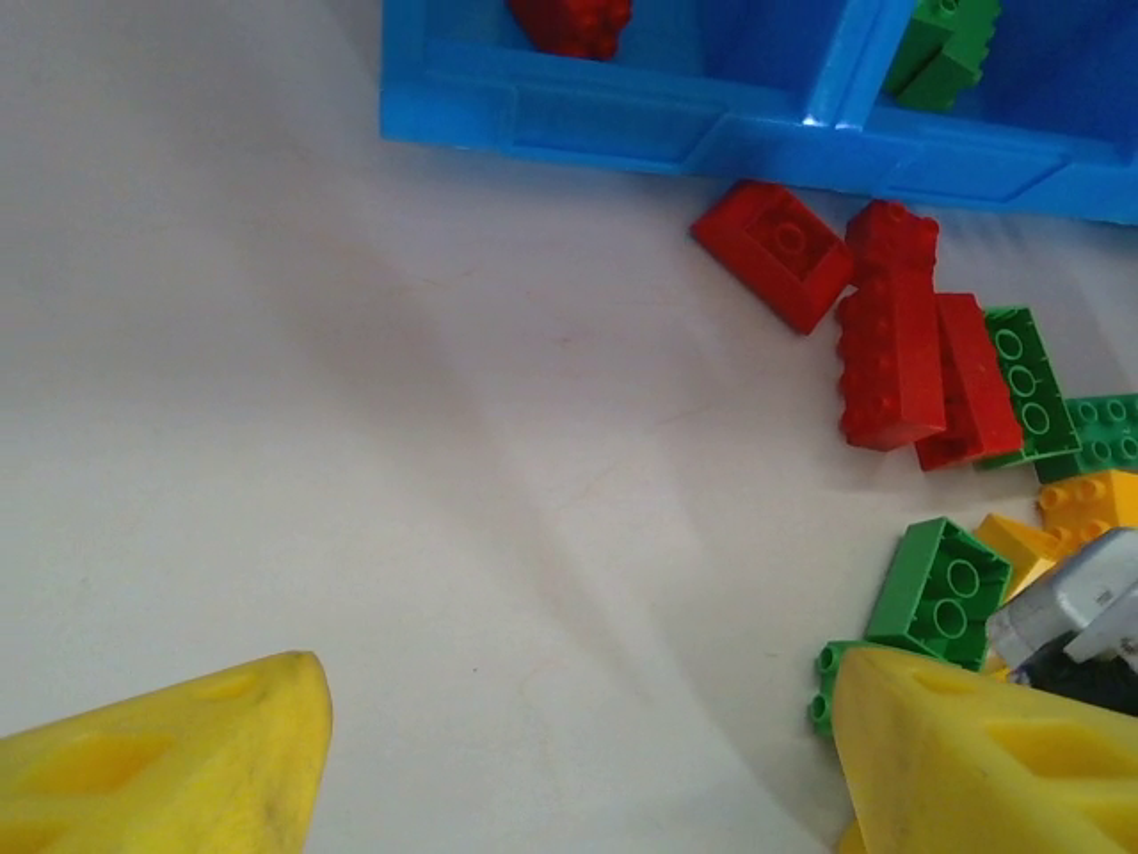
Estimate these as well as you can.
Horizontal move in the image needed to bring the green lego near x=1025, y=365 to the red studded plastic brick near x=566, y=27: left.
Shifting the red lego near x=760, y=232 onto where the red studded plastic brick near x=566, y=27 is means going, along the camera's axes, 75 millimetres left, 77 millimetres up and 4 millimetres back.
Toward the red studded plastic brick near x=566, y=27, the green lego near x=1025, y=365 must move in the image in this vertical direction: up.
